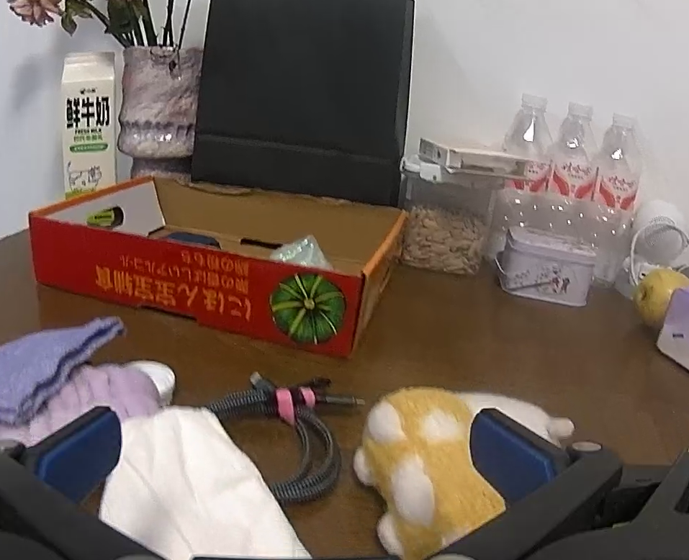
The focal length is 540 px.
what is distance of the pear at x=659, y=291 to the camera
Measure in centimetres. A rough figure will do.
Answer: Approximately 50 cm
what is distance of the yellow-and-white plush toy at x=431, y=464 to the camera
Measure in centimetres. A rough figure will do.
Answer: Approximately 22 cm
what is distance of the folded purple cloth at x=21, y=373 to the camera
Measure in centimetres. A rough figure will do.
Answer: Approximately 25 cm
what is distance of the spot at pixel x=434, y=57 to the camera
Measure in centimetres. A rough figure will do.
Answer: Approximately 64 cm
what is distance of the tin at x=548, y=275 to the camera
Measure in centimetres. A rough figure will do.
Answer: Approximately 56 cm
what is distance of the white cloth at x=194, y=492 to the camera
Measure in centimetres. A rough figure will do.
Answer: Approximately 22 cm
